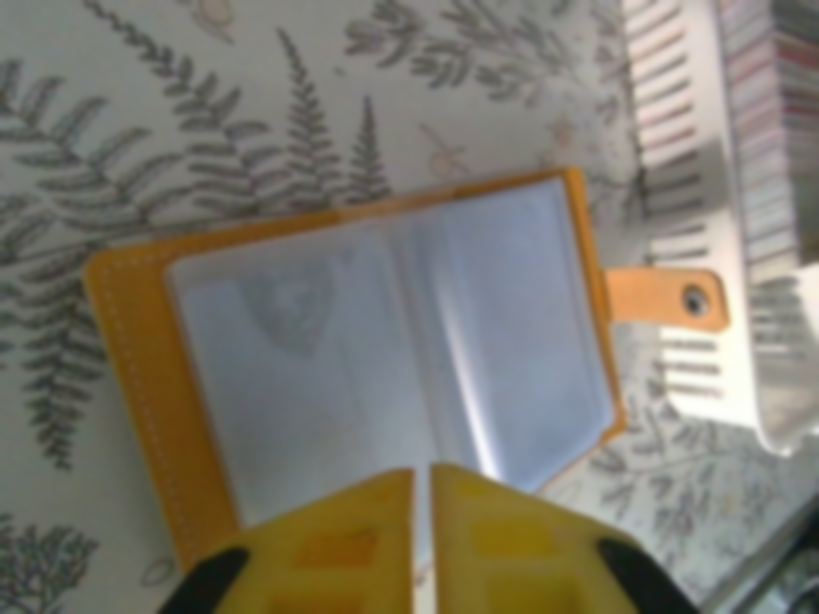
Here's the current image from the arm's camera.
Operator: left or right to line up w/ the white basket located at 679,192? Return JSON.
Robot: {"value": "right"}
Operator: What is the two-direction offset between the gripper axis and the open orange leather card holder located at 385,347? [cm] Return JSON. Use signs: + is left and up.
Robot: {"left_cm": 0.9, "up_cm": 0.6}
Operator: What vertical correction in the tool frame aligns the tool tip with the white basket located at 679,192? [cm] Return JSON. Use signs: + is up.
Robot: {"up_cm": 2.6}
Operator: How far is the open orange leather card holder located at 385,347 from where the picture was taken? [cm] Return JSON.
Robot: {"value_cm": 13.0}
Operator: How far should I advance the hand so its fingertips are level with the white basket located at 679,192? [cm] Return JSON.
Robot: {"value_cm": 13.5}
